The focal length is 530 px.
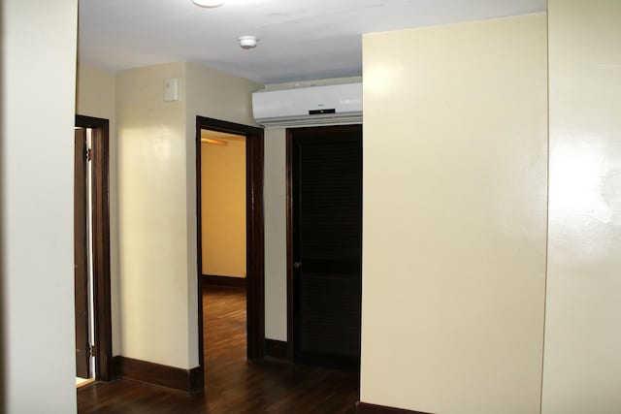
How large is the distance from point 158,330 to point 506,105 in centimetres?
300

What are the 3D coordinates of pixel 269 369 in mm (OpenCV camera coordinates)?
(-353, 1394, 4492)

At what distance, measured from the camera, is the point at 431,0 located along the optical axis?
2.69 meters

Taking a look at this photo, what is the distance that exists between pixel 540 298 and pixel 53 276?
2487mm

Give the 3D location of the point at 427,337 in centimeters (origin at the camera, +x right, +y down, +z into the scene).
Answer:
(71, 80, 320)

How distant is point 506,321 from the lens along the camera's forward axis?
3020 millimetres

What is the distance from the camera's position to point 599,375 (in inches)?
91.0

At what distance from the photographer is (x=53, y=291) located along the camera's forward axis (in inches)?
64.5

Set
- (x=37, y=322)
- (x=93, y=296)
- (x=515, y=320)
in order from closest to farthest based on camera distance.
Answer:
(x=37, y=322) → (x=515, y=320) → (x=93, y=296)

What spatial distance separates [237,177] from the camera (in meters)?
8.21

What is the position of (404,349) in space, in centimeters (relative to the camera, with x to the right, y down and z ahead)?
(58, 89, 326)

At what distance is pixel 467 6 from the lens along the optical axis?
2.78m

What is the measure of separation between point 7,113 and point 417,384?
2.67m

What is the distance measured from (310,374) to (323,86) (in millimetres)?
2360

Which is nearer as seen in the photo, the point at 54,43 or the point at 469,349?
the point at 54,43

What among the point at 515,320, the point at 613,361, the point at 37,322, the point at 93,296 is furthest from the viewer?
the point at 93,296

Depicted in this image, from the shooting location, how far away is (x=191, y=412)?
3.58 metres

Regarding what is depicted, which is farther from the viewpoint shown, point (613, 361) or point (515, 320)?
point (515, 320)

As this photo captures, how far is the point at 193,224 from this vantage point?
158 inches

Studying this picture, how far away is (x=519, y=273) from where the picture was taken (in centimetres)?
299

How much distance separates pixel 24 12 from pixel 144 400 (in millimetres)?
3023

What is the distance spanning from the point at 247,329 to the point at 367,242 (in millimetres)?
1946

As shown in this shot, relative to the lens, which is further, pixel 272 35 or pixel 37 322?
pixel 272 35
